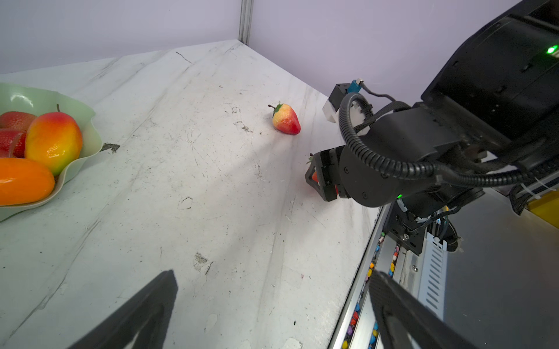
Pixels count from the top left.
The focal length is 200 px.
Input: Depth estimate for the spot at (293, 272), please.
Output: 28.6 cm
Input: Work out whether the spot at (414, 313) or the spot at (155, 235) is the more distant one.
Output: the spot at (155, 235)
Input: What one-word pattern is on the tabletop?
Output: Marble
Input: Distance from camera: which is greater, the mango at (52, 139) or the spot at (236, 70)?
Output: the spot at (236, 70)
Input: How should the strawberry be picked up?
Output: Gently, gripping it by its sides
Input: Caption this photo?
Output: A black robot arm works over a white marbled table with a strawberry and a bowl of fruit.
